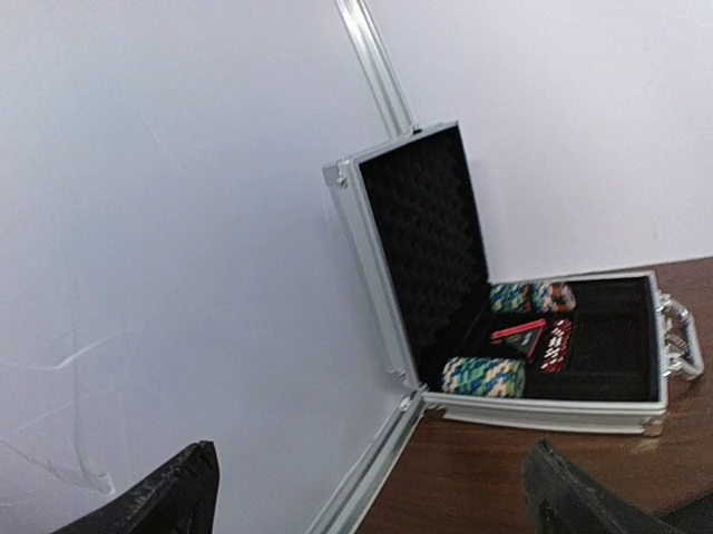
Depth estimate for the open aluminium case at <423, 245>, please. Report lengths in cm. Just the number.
33.9
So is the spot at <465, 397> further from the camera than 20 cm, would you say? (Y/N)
Y
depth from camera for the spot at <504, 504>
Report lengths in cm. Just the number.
21.6
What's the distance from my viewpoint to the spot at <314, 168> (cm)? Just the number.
35.3
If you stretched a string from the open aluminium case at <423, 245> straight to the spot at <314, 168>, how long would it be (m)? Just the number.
0.129
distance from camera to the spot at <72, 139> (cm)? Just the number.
17.3
